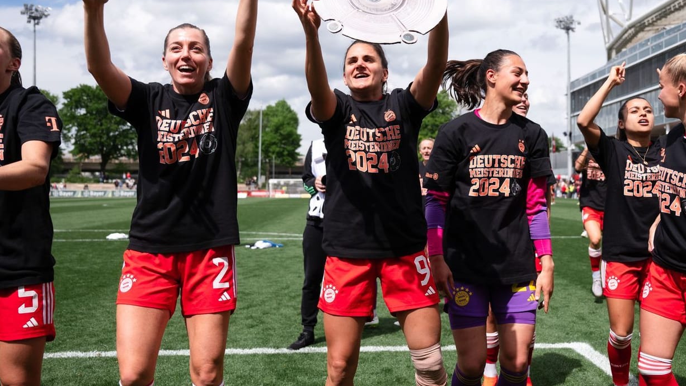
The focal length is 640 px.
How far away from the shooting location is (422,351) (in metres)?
3.34

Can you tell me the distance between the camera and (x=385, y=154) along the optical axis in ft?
11.3

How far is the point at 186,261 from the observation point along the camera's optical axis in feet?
10.9

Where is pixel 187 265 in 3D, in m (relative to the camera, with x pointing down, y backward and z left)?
(0.36, -3.32, 0.76)

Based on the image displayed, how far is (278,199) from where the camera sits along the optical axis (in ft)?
159

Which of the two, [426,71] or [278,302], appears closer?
[426,71]

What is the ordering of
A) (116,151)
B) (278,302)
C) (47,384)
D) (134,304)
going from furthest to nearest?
(116,151)
(278,302)
(47,384)
(134,304)

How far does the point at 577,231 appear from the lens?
58.4 ft

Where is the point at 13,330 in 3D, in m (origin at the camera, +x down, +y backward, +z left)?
(0.62, -3.11, 1.47)

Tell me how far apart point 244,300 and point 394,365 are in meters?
3.63

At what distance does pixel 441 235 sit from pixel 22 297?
2.08 m

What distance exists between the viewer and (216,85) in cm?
354

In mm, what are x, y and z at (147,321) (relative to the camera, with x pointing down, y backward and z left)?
(616, -3239, 926)

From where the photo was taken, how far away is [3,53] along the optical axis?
130 inches

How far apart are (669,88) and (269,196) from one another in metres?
56.1

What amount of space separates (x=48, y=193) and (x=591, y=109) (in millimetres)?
3048

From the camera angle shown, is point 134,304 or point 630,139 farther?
point 630,139

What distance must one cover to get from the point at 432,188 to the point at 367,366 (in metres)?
2.48

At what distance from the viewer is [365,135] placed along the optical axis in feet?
11.3

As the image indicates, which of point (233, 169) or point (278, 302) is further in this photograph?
point (278, 302)

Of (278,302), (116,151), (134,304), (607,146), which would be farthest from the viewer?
(116,151)

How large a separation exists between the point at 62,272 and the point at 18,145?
8288 millimetres

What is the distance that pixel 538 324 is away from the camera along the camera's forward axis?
694 centimetres
